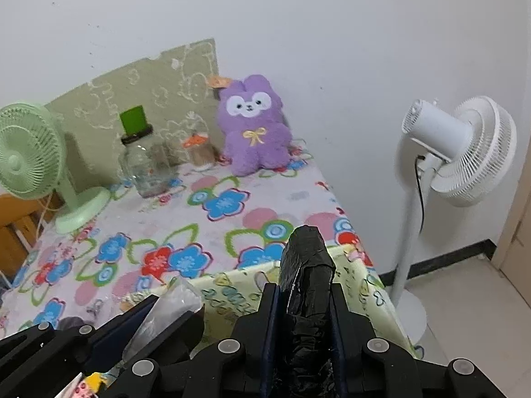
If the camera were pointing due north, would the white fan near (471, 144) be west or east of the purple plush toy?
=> east
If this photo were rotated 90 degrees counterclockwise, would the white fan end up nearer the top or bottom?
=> top
